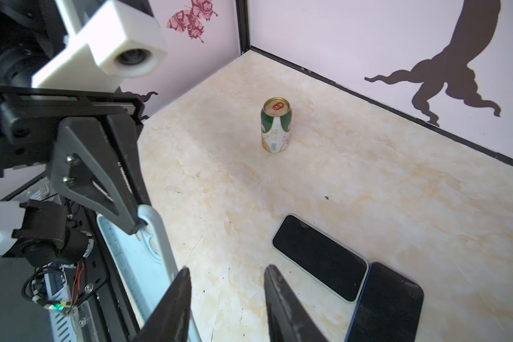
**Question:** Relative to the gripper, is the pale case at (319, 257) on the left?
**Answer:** no

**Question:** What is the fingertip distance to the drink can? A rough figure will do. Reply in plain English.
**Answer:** I estimate 347 mm.

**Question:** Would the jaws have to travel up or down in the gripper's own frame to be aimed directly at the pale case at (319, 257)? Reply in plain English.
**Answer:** You'd move down.

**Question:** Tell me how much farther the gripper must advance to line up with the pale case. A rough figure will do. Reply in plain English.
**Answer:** 179 mm from the fingertips.

